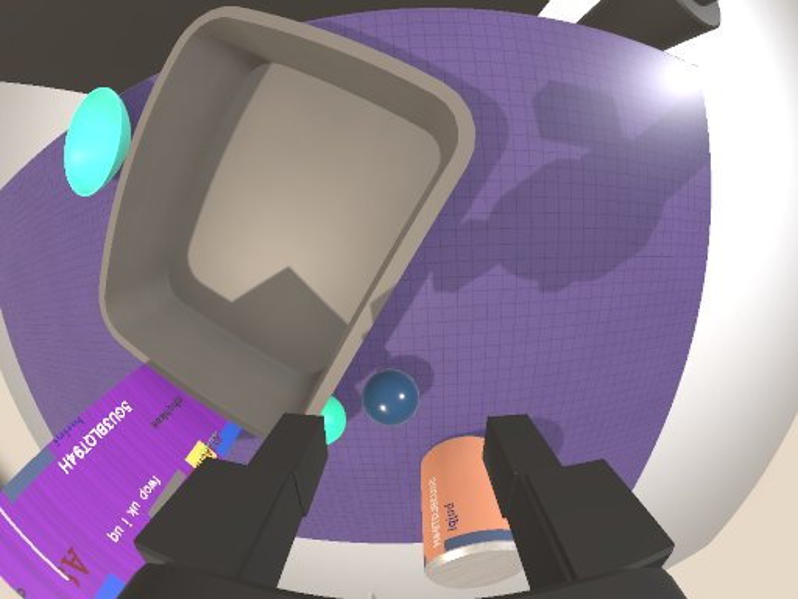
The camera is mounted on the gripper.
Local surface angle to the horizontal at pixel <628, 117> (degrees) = 0
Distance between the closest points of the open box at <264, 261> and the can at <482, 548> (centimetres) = 10.7
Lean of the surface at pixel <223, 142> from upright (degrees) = 89
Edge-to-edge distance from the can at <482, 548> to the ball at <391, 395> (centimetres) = 5.1
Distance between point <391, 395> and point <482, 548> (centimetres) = 11.3
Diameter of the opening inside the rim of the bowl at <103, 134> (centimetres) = 8.4
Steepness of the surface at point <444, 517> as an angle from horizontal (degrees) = 90
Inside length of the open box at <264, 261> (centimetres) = 18.6
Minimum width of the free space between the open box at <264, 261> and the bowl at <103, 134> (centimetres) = 5.8
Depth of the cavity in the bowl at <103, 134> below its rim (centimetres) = 3.2
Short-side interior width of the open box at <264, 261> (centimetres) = 14.4
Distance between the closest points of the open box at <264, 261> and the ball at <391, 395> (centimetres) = 2.2
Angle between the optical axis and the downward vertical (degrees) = 18
